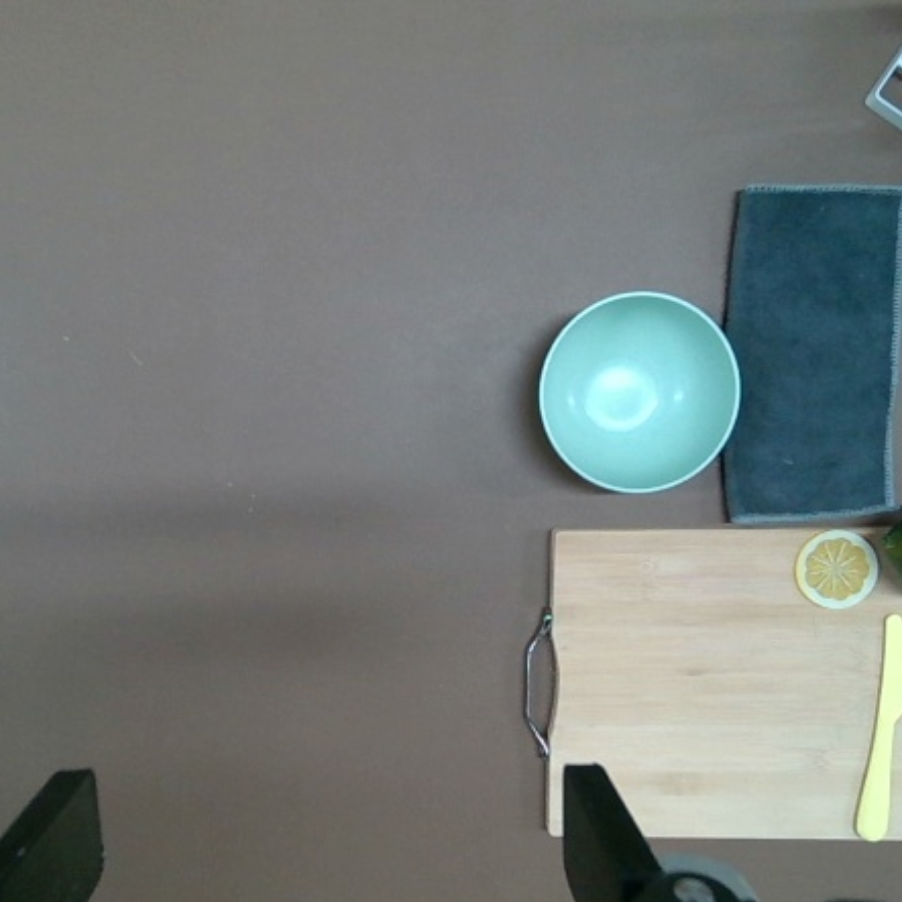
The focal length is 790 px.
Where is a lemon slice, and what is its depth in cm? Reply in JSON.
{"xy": [835, 569], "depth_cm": 56.9}
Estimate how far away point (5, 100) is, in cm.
57.2
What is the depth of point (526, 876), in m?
0.615
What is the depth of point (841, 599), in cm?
57.2
